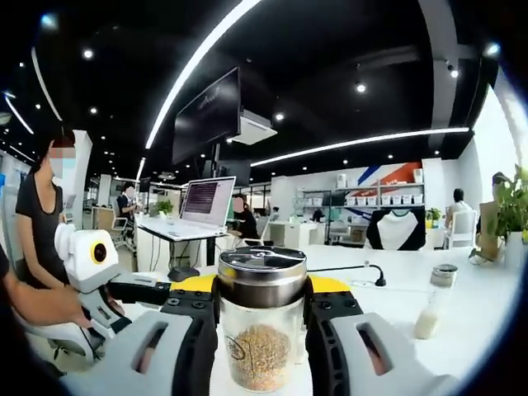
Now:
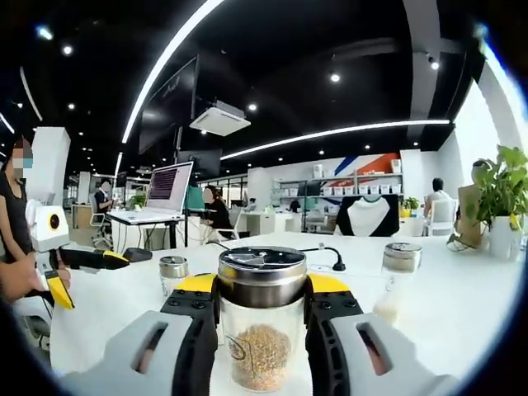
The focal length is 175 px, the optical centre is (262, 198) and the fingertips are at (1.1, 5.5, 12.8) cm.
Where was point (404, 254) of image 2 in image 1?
[447, 274]
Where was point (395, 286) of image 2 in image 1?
[436, 299]
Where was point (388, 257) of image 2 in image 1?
[435, 276]
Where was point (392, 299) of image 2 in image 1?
[433, 309]
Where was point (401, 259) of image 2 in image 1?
[444, 278]
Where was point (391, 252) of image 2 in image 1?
[436, 272]
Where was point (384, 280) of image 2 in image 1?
[426, 294]
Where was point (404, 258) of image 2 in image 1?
[446, 277]
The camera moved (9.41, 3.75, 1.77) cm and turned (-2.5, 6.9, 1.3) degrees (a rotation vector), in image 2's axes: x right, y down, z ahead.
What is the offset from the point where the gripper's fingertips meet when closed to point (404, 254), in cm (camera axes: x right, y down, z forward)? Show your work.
Match in image 1: (447, 274)
Lens distortion: too large to triangulate
Estimated depth ≈ 13.4 cm
Right of the camera ≈ 15.4 cm
Down from the camera ≈ 6.1 cm
From the fingertips = (right, down, depth) − fingertips = (15.4, 6.1, 13.4) − (1.1, 5.5, 12.8) = (14.3, 0.6, 0.6) cm
If I closed now, would that point be between the fingertips? no
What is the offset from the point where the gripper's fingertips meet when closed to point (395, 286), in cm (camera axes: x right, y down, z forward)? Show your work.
Match in image 1: (436, 299)
Lens distortion: too large to triangulate
Estimated depth ≈ 13.5 cm
Right of the camera ≈ 15.1 cm
Down from the camera ≈ 10.1 cm
From the fingertips = (right, down, depth) − fingertips = (15.1, 10.1, 13.5) − (1.1, 5.5, 12.8) = (14.0, 4.6, 0.7) cm
If I closed now, would that point be between the fingertips? no
